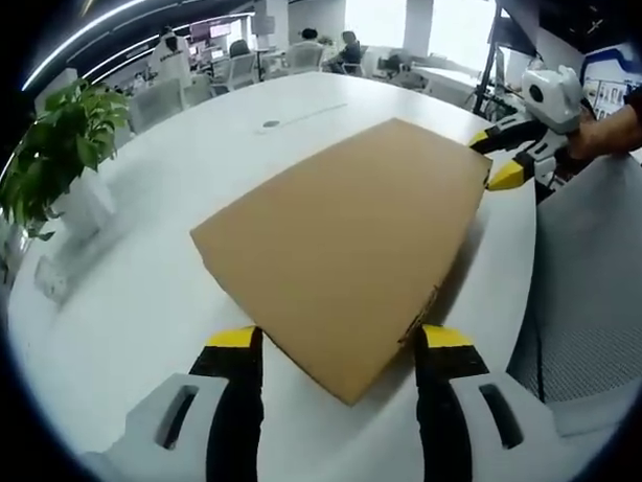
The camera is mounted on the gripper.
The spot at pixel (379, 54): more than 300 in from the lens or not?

no

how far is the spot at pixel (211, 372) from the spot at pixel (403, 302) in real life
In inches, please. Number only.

3.9

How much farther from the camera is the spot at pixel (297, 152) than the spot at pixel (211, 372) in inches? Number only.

12.4

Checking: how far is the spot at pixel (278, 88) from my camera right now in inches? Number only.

29.2

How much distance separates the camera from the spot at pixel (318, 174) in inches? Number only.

7.0

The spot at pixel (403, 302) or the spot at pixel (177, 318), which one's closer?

spot at pixel (403, 302)

